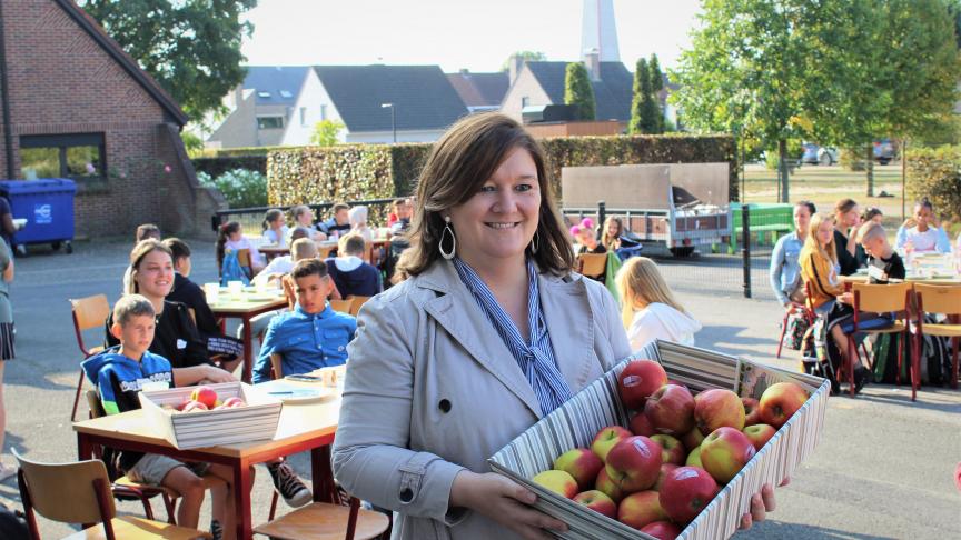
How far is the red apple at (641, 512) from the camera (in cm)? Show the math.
Edge pixels: (617, 518), (660, 504)
True size ≈ 9.1 cm
Size in the image = √((660 − 617)² + (518 − 504)²) = 45 px
Focal length ≈ 1010 px
Distance = focal length × true size / size in the image = 1010 × 9.1 / 45 = 204.2 cm
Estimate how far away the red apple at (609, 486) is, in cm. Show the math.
Edge pixels: (598, 472), (619, 501)
True size ≈ 7.4 cm
Size in the image = √((619 − 598)² + (501 − 472)²) = 36 px
Distance = focal length × true size / size in the image = 1010 × 7.4 / 36 = 207.6 cm
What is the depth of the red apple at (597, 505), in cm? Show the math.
Edge pixels: (576, 494), (617, 513)
True size ≈ 9.2 cm
Size in the image = √((617 − 576)² + (513 − 494)²) = 45 px
Distance = focal length × true size / size in the image = 1010 × 9.2 / 45 = 206.5 cm
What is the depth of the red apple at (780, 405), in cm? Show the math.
Edge pixels: (762, 420), (798, 384)
True size ≈ 11.9 cm
Size in the image = √((798 − 762)² + (420 − 384)²) = 51 px
Distance = focal length × true size / size in the image = 1010 × 11.9 / 51 = 235.7 cm
